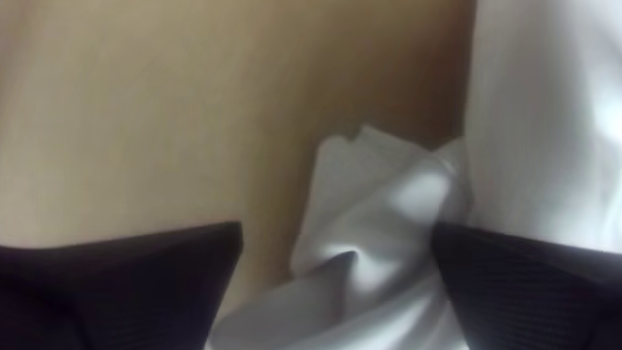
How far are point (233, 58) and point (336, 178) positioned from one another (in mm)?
73

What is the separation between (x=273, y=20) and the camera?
0.493 feet

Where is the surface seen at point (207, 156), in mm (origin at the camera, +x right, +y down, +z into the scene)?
(-44, -7, 147)

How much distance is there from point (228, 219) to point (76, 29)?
13.2 cm

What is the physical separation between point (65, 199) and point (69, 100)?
49 mm

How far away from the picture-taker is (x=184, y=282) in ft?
0.27

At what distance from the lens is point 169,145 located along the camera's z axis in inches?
5.80

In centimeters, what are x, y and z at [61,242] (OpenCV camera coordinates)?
(-12.7, 3.7, 14.4)

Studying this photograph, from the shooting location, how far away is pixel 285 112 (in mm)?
149

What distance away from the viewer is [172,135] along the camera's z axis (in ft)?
0.48

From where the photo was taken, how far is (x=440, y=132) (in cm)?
15.0

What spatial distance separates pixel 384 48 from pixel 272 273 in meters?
0.11

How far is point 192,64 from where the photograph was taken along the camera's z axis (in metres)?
0.15

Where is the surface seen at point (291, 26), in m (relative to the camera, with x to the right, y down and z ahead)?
(-0.009, -0.067, 0.150)

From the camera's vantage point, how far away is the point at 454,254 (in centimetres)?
9.3

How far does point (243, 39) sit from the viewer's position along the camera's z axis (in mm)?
150

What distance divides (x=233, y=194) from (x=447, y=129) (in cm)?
9.8

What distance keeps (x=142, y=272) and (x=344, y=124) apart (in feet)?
0.35
